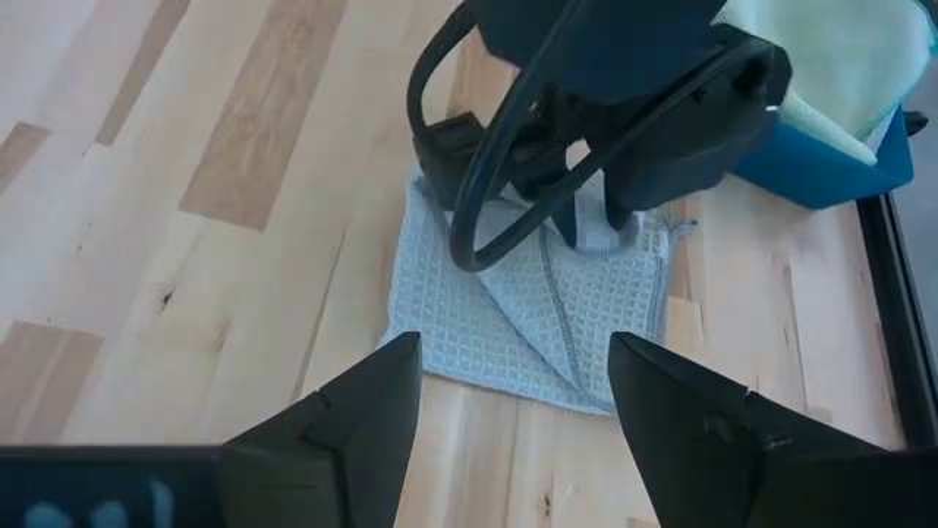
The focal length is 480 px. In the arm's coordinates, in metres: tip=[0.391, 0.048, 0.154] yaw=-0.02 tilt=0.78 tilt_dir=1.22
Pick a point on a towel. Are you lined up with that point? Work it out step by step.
Towel: pixel (499, 316)
Spot straight below the gripper: (394, 405)
Error right in the picture ≈ 0.062 m
Error up in the picture ≈ 0.055 m
Picture right, in the arm's axes = (cos(yaw), sin(yaw)) = (cos(-0.02), sin(-0.02)) = (1.000, -0.020)
Picture up, in the arm's axes = (-sin(yaw), cos(yaw)) = (0.020, 1.000)
Move = error right * picture right + error up * picture up = 0.062 * (1.000, -0.020) + 0.055 * (0.020, 1.000) = (0.063, 0.054) m
Target = tip + move = (0.391, 0.048) + (0.063, 0.054) = (0.454, 0.102) m
Length of the move = sqrt(0.063^2 + 0.054^2) = 0.083 m
Lined up (within 0.02 m)? 0.083 >= 0.02, so no
